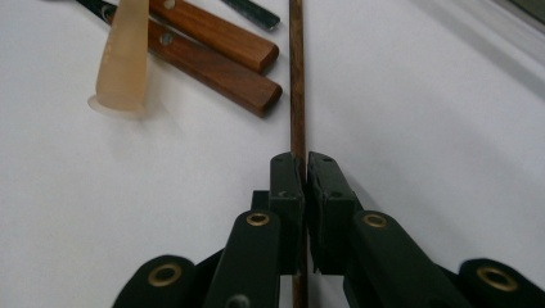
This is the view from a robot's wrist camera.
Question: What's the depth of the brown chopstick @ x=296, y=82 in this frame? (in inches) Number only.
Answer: 4.9

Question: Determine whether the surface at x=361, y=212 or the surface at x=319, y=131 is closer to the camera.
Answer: surface at x=361, y=212

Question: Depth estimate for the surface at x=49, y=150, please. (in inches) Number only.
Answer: 4.9

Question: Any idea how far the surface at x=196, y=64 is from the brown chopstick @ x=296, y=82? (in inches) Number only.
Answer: 1.8

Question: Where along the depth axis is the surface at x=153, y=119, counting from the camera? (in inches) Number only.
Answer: 5.0

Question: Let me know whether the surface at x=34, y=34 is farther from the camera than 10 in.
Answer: No

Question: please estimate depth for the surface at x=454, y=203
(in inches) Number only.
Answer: 4.3

